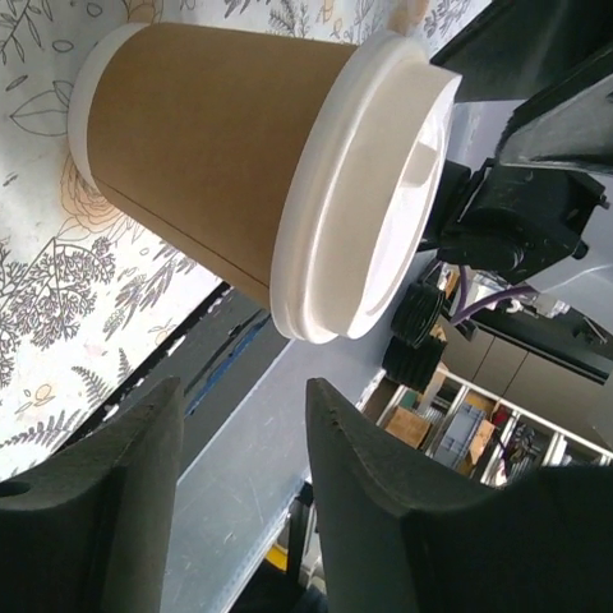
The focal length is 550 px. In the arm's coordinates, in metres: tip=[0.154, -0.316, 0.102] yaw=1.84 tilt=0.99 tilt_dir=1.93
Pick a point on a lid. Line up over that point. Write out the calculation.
Lid: pixel (369, 166)
Going straight down, the gripper lands at: (22, 260)
Offset right in the picture ~ 0.030 m
Offset up in the picture ~ 0.055 m
Picture right, in the arm's axes = (cos(yaw), sin(yaw)) = (cos(1.84), sin(1.84)) = (-0.266, 0.964)
Picture up, in the arm's axes = (-sin(yaw), cos(yaw)) = (-0.964, -0.266)
Move = offset right * picture right + offset up * picture up = 0.030 * (-0.266, 0.964) + 0.055 * (-0.964, -0.266) = (-0.061, 0.014) m
Target = tip + move = (0.154, -0.316) + (-0.061, 0.014) = (0.093, -0.302) m
Distance to move = sqrt((-0.061)**2 + 0.014**2) = 0.063 m
Lined up before moving (within 0.02 m)? 0.063 >= 0.02, so no
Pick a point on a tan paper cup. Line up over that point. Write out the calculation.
Tan paper cup: pixel (257, 139)
Going straight down, the gripper lands at: (22, 260)
Offset right in the picture ~ 0.027 m
Offset up in the picture ~ 0.054 m
Picture right, in the arm's axes = (cos(yaw), sin(yaw)) = (cos(1.84), sin(1.84)) = (-0.266, 0.964)
Picture up, in the arm's axes = (-sin(yaw), cos(yaw)) = (-0.964, -0.266)
Move = offset right * picture right + offset up * picture up = 0.027 * (-0.266, 0.964) + 0.054 * (-0.964, -0.266) = (-0.059, 0.012) m
Target = tip + move = (0.154, -0.316) + (-0.059, 0.012) = (0.095, -0.304) m
Distance to move = sqrt((-0.059)**2 + 0.012**2) = 0.060 m
Lined up before moving (within 0.02 m)? 0.060 >= 0.02, so no
